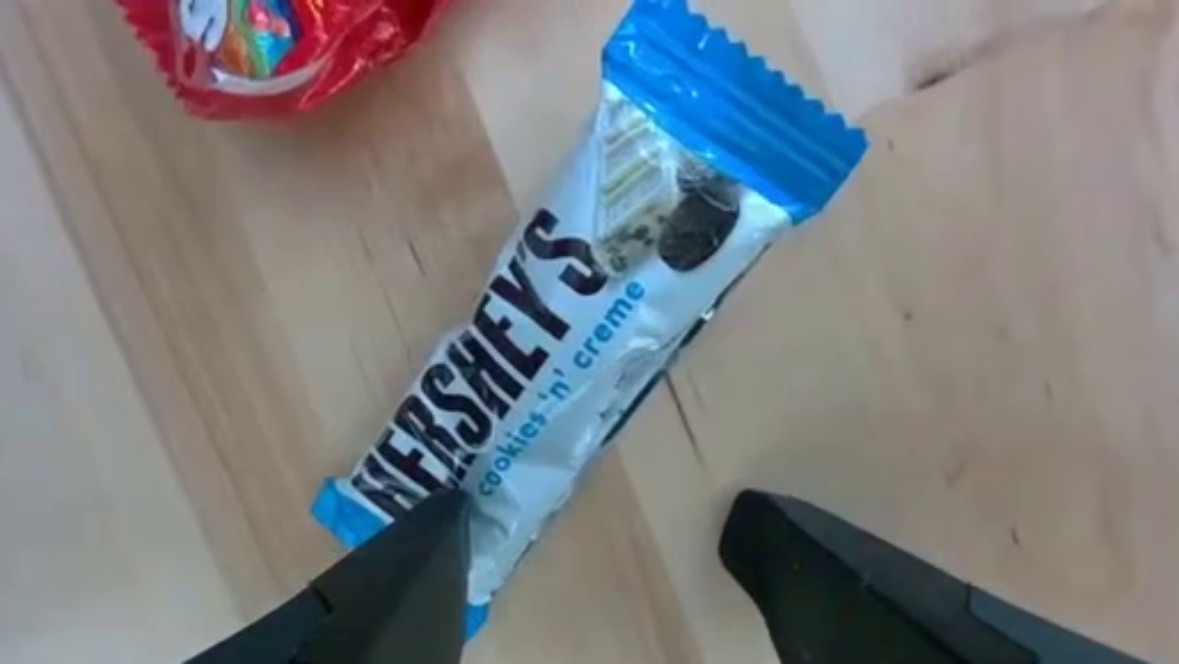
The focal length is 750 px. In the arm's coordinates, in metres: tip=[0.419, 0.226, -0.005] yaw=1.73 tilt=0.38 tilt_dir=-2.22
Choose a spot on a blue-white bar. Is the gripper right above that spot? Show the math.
Blue-white bar: at (557, 344)
Where the gripper would land: (635, 532)
Gap right in the picture ≈ -0.006 m
Gap up in the picture ≈ 0.027 m
Picture right, in the arm's axes = (cos(yaw), sin(yaw)) = (cos(1.73), sin(1.73)) = (-0.159, 0.987)
Picture up, in the arm's axes = (-sin(yaw), cos(yaw)) = (-0.987, -0.159)
Move = gap right × picture right + gap up × picture up = -0.006 × (-0.159, 0.987) + 0.027 × (-0.987, -0.159) = (-0.026, -0.010) m
Target = tip + move = (0.419, 0.226) + (-0.026, -0.010) = (0.393, 0.216) m
Distance to move = √((-0.026)² + (-0.010)²) = 0.028 m
Lined up (within 0.02 m)? 0.028 ≥ 0.02, so no
